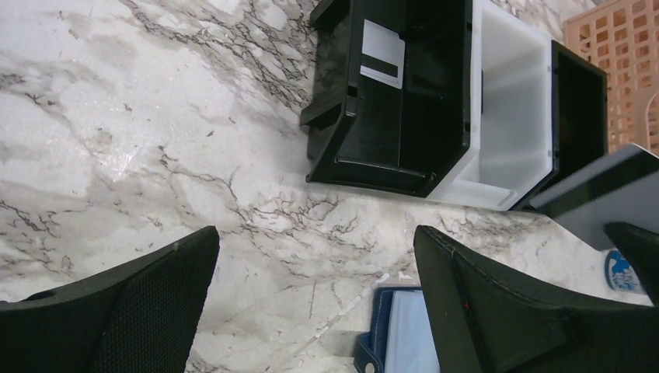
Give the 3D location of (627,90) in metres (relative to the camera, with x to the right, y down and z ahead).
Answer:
(0.399, -0.136, 0.451)

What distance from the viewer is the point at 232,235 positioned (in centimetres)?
25.6

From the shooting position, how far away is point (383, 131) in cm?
32.9

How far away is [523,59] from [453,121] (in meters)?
0.151

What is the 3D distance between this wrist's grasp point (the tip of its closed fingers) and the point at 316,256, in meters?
0.144

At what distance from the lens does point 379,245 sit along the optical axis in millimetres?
321

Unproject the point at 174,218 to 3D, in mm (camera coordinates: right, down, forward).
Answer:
(-112, 20, 237)

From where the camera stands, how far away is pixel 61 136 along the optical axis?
0.209 metres

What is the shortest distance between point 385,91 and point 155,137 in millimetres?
212

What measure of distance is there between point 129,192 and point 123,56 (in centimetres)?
9.3

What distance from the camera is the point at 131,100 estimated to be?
0.750 ft

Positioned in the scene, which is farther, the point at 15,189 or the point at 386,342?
the point at 386,342

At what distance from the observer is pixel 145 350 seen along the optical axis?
0.293 feet

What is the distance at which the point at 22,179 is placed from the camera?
0.199m

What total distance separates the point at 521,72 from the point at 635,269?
0.241m

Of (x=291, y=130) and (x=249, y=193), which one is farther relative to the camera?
(x=291, y=130)

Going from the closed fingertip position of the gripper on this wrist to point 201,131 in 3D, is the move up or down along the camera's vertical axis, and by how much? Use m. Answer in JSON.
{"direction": "up", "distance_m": 0.062}

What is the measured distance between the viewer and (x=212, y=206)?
0.820ft

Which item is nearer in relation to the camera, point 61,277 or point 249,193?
point 61,277

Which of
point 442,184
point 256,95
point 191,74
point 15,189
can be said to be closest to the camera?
point 15,189

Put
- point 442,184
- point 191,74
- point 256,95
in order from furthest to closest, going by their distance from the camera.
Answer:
point 442,184 > point 256,95 > point 191,74

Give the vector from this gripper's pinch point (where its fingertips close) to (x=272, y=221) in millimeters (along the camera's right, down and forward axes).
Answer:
(-41, 6, 122)

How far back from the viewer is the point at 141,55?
233 millimetres

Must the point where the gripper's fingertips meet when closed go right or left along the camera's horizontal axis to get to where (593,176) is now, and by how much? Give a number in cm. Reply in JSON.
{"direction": "right", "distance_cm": 15.1}

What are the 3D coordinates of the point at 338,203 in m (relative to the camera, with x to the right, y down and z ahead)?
(0.005, 0.012, 0.302)

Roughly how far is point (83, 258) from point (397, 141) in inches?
10.67

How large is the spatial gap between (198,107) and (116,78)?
0.054 metres
